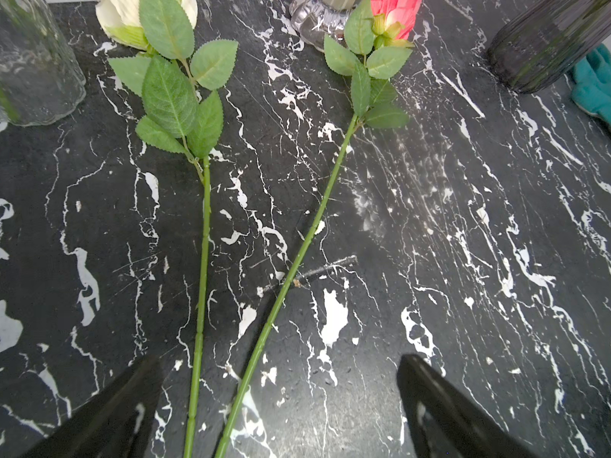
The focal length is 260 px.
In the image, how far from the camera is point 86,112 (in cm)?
20.0

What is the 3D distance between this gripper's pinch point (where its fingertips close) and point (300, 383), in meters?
0.12

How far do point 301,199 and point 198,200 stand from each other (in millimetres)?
94

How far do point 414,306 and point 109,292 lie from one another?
0.838ft

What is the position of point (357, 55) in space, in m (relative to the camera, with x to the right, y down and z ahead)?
(0.060, -0.194, 0.307)

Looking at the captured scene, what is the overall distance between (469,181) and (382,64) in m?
0.16

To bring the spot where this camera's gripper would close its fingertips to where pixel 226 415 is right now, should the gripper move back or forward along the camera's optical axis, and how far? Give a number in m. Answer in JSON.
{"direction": "forward", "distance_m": 0.083}

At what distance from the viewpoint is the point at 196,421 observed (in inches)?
6.77

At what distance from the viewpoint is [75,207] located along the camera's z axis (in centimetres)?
17.9

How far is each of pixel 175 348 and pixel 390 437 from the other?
0.18 meters

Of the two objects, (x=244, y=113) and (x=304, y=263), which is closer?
(x=304, y=263)

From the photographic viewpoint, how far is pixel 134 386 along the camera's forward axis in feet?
0.24

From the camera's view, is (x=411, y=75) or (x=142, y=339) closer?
(x=142, y=339)

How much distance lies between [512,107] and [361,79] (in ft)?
0.86

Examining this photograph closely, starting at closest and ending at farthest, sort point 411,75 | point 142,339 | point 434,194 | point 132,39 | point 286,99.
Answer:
1. point 142,339
2. point 132,39
3. point 286,99
4. point 434,194
5. point 411,75

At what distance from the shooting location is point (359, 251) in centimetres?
24.9

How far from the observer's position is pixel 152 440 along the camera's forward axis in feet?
0.53

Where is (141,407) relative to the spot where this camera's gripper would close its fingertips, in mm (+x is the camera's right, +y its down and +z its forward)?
(-42, 3, -20)

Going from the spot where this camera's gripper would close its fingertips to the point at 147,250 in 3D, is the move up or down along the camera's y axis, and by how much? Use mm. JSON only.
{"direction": "up", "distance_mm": 33}

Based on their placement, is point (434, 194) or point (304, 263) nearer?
point (304, 263)

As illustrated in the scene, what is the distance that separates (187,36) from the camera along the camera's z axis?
0.693 feet

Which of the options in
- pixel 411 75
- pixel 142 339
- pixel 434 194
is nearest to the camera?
pixel 142 339

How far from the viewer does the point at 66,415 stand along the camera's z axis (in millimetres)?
149

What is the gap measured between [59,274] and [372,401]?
0.831 feet

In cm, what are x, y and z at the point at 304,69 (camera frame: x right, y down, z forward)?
(-0.2, -17.1, 29.0)

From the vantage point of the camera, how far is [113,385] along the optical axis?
0.07m

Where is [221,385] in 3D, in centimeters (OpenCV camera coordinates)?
(-6.1, 10.6, 18.3)
